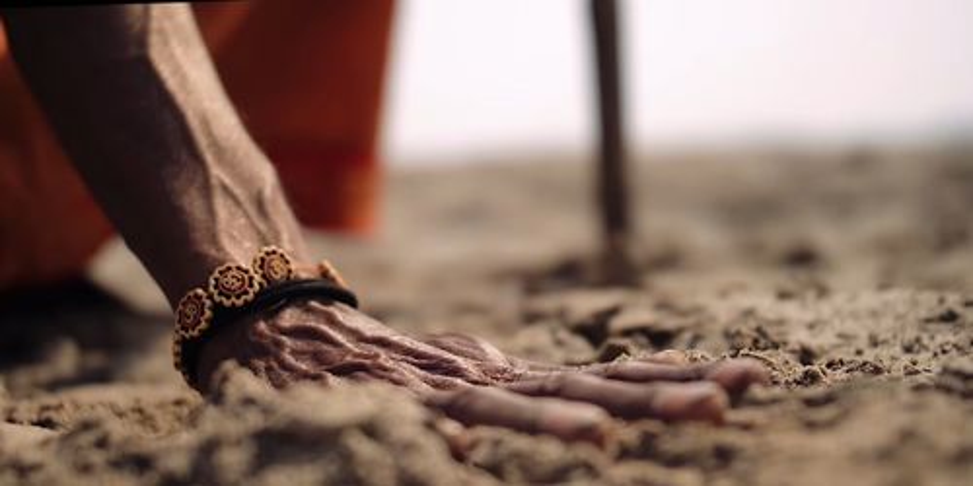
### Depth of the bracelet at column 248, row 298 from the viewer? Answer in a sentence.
The depth is 54.9 cm.

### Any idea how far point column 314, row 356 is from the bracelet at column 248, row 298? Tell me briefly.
Close to 3.2 cm.

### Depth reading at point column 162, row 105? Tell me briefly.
59.2 cm.

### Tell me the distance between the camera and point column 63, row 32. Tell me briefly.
59.8 cm, roughly.

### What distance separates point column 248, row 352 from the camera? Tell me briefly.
Roughly 54.0 cm from the viewpoint.

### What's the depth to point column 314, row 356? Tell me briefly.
About 53.7 cm.

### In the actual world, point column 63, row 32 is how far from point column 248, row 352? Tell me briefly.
~14.5 cm

